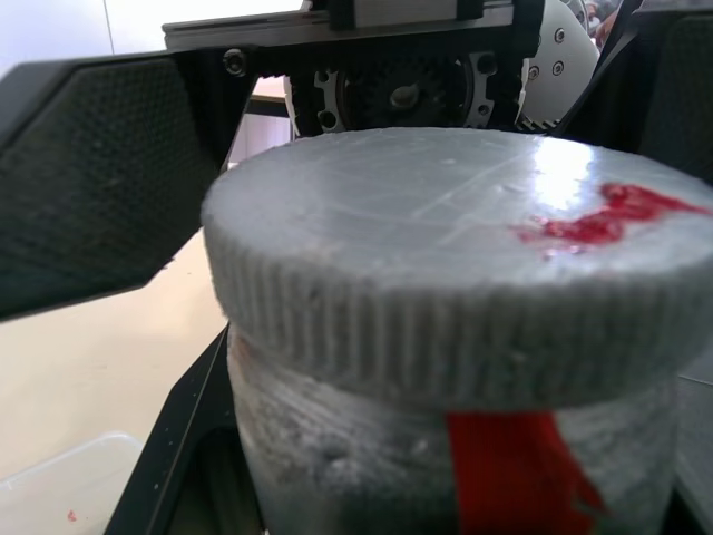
Input: Depth reading at the surface at 257,60? Answer in inches. Answer in JSON.
Output: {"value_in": 3.8}
Input: For this image, determine the depth of the jar at pixel 369,457. Answer in inches. Answer in JSON.
Output: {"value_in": 2.2}
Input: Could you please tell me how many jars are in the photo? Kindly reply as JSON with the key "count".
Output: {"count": 1}
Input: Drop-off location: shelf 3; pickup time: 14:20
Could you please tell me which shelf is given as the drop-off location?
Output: The drop-off location is shelf 3.
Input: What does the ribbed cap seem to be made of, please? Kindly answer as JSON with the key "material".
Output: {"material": "plastic"}
Input: distance from camera to the lid at pixel 446,255? Answer in inches. Answer in JSON.
Output: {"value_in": 2.0}
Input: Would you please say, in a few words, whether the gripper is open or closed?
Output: Open.
